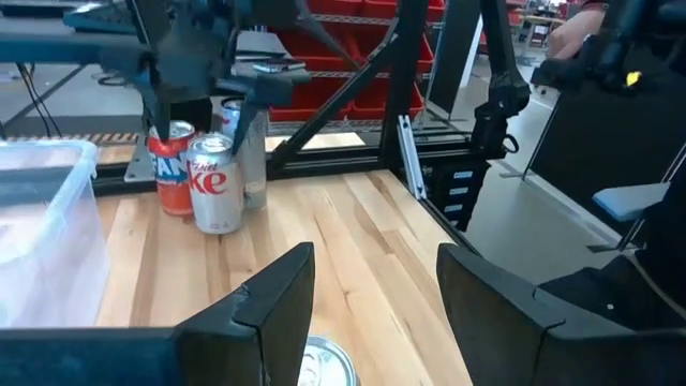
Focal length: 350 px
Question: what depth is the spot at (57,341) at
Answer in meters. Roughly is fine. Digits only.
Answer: 0.03

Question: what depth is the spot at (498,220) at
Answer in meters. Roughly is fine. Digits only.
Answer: 2.15

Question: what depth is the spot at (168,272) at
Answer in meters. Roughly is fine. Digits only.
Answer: 0.40

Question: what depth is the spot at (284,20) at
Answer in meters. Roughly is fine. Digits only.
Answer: 0.31

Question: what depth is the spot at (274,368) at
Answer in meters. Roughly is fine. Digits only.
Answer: 0.07

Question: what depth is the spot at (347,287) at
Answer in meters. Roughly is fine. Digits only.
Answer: 0.41

